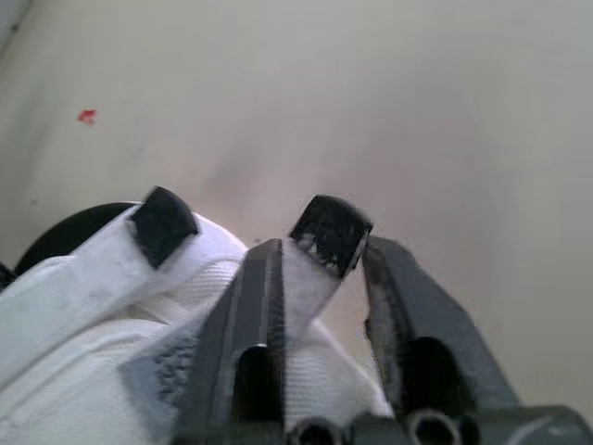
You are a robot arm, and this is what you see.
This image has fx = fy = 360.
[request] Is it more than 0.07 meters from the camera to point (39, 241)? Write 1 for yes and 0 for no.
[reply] 1
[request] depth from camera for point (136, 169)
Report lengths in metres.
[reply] As far as I can tell, point (136, 169) is 0.15 meters from the camera.
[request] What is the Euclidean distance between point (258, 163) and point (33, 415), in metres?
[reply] Point (258, 163) and point (33, 415) sit about 0.10 meters from each other.
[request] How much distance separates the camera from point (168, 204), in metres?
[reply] The range from the camera to point (168, 204) is 0.10 meters.
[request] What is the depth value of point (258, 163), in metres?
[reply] The range from the camera to point (258, 163) is 0.13 meters.
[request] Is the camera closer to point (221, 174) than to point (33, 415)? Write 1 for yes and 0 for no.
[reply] 0
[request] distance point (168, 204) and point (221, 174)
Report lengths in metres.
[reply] The estimated distance from point (221, 174) to point (168, 204) is 0.04 meters.
